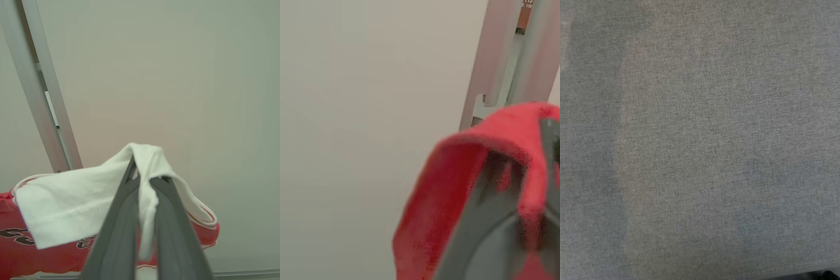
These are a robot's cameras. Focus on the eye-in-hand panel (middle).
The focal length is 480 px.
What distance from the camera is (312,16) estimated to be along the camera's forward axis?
377 mm

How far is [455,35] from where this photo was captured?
39.7cm

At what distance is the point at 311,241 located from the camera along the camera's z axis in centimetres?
48.1

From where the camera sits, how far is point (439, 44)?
1.308ft

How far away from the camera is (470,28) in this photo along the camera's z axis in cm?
39.5

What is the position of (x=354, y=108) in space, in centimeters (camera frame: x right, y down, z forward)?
(-5.3, -2.7, 41.9)

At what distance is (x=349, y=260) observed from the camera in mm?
498

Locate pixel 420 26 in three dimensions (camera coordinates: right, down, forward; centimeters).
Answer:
(0.1, -9.3, 39.0)

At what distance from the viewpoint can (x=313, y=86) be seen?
0.405 metres

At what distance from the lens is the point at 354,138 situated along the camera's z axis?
43.3 centimetres

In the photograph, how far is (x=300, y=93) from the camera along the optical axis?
406mm
